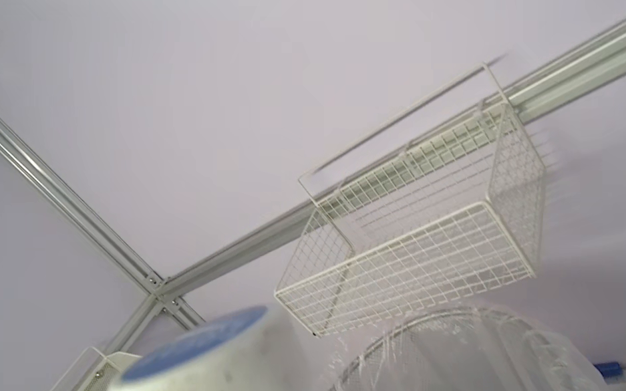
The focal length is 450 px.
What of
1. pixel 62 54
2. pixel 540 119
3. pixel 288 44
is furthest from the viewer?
pixel 62 54

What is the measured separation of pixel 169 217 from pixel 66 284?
237mm

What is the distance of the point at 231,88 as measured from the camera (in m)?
0.58

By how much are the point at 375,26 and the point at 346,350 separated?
0.32m

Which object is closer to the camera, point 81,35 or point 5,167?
point 81,35

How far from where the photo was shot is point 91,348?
0.80 meters

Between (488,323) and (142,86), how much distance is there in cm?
52.4

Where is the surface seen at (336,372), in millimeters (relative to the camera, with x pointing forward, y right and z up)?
(483, 26, -187)

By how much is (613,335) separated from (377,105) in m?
0.42

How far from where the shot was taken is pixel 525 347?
376 millimetres

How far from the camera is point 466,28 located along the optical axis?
0.44m

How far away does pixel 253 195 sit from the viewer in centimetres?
67.4

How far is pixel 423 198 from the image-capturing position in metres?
0.56

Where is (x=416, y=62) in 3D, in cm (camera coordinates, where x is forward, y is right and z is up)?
(47.6, 10.5, 12.3)

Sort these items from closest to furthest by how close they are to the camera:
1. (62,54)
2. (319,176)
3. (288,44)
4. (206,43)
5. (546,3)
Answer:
(546,3) → (288,44) → (206,43) → (319,176) → (62,54)

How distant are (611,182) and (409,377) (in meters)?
0.29

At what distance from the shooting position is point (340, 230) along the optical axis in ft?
2.06

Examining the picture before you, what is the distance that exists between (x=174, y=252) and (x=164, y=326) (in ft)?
0.57

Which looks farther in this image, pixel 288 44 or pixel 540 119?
pixel 288 44

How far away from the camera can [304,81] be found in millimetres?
539

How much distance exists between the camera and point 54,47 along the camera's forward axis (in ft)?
2.20

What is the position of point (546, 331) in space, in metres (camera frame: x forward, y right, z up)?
(0.345, 0.186, -0.102)
